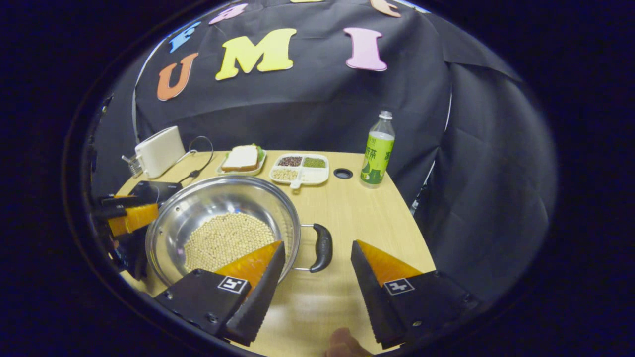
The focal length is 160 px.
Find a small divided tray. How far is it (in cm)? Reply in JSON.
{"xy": [314, 175], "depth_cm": 43.1}
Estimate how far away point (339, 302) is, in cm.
16.9
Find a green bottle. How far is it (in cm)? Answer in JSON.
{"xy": [380, 143], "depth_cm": 32.8}
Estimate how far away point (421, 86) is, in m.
0.475
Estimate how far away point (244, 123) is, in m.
0.616
